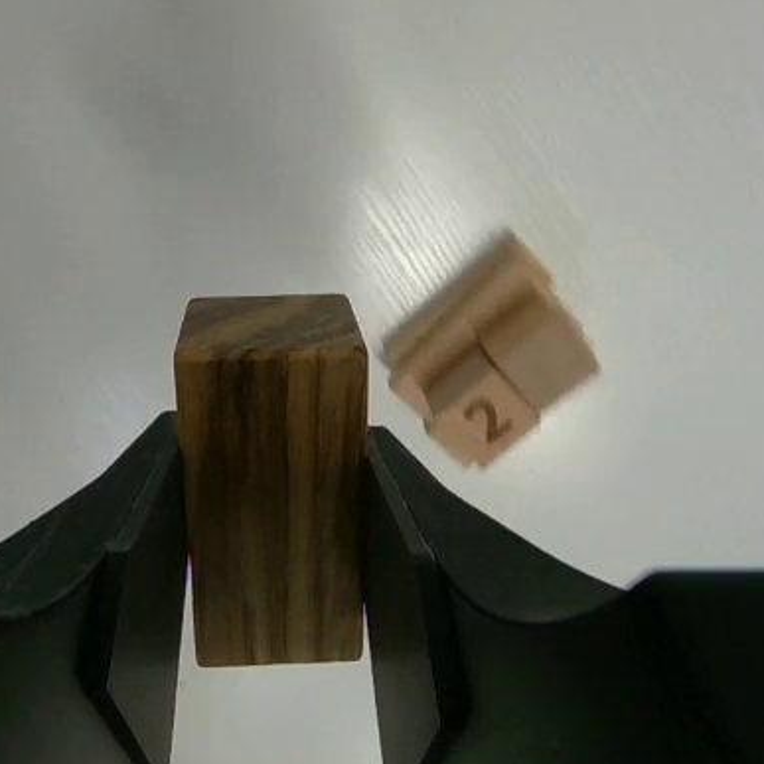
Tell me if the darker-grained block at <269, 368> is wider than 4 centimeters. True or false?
False.

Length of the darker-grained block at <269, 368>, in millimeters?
63 millimeters.

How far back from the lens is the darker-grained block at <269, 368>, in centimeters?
11.6 centimeters.

